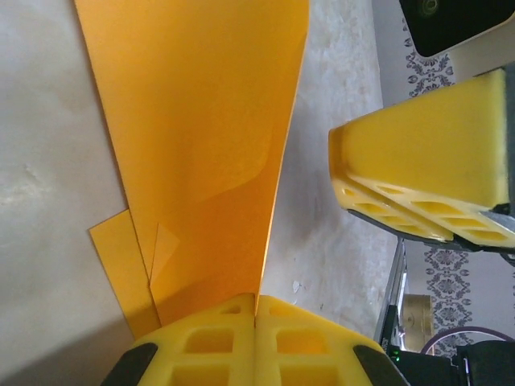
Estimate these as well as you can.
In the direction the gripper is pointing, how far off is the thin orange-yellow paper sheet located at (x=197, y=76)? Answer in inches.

0.8 in

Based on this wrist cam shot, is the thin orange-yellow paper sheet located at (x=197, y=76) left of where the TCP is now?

Yes

